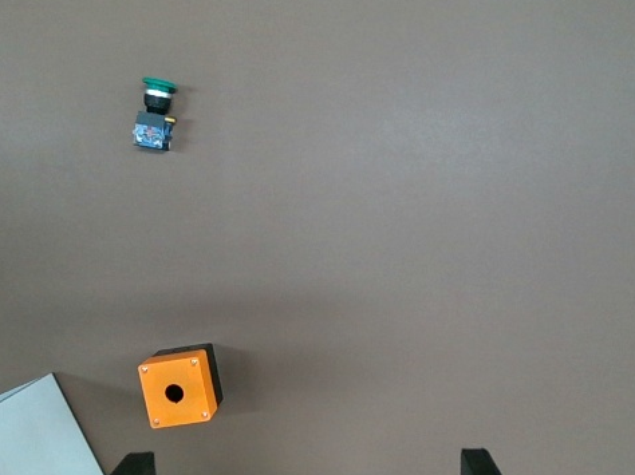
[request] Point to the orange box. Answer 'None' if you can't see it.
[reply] <177, 387>
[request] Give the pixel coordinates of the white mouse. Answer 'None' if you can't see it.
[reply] None
